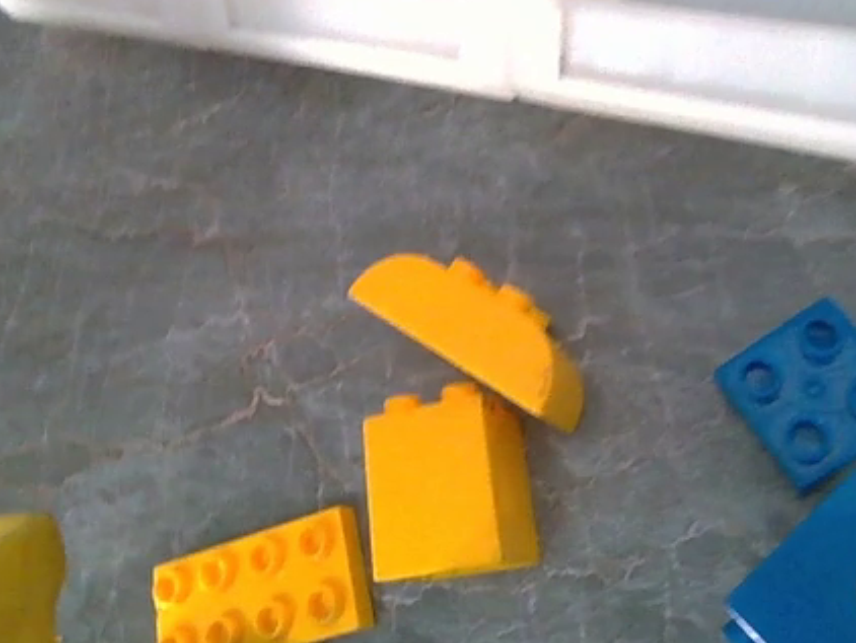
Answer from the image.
1. In this photo, which way should my eyes move to go from the yellow brick at (284,587) to the blue lego at (822,398), right or left?
Right
2. If this photo were rotated 90 degrees counterclockwise, would the yellow brick at (284,587) end up below or above the blue lego at (822,398)?
Below
